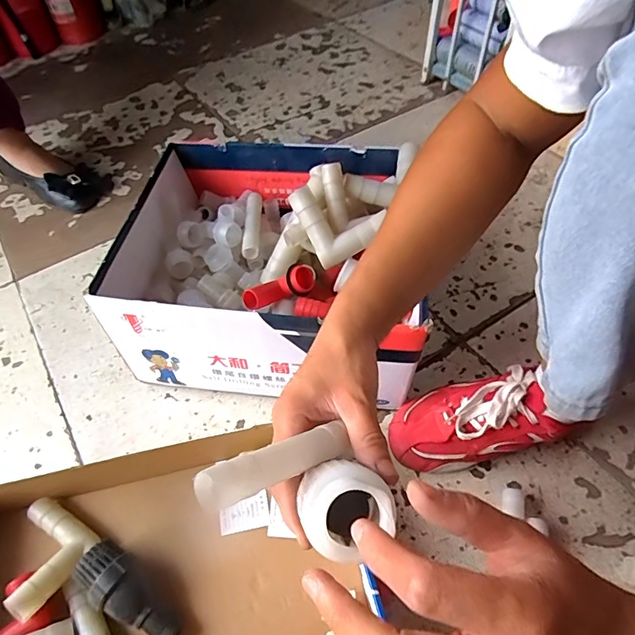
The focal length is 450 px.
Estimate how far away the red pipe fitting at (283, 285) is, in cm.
52.6
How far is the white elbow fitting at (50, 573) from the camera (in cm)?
46.9
